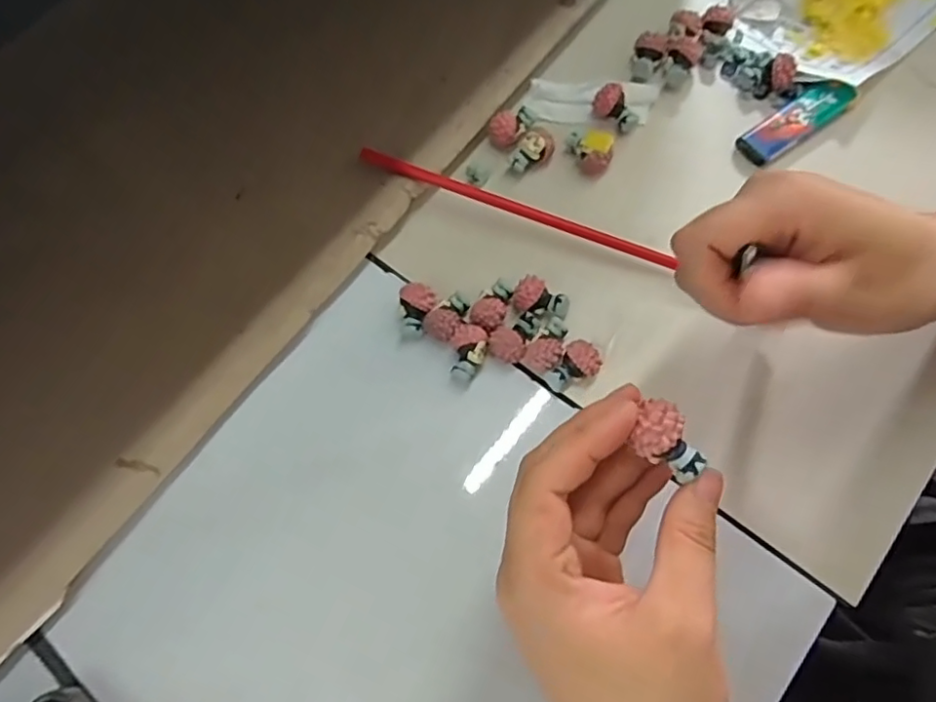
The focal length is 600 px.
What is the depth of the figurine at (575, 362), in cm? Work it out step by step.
Edges: (587, 341), (560, 391)
True span ≈ 2.9 cm
Span in the image = sqrt((587 - 560)^2 + (391 - 341)^2) = 57 px
Distance from the camera = focal length * true span / span in the image = 600 * 2.9 / 57 = 30.5 cm
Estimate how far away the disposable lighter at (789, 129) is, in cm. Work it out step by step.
Edges: (747, 160), (845, 83)
True span ≈ 7.3 cm
Span in the image = sqrt((845 - 747)^2 + (160 - 83)^2) = 125 px
Distance from the camera = focal length * true span / span in the image = 600 * 7.3 / 125 = 35.0 cm
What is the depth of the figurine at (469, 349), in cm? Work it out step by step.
Edges: (474, 324), (466, 384)
True span ≈ 3.1 cm
Span in the image = sqrt((474 - 466)^2 + (384 - 324)^2) = 61 px
Distance from the camera = focal length * true span / span in the image = 600 * 3.1 / 61 = 30.5 cm
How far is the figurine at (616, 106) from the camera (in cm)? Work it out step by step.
Edges: (602, 86), (627, 133)
True span ≈ 3.2 cm
Span in the image = sqrt((627 - 602)^2 + (133 - 86)^2) = 53 px
Distance from the camera = focal length * true span / span in the image = 600 * 3.2 / 53 = 36.2 cm
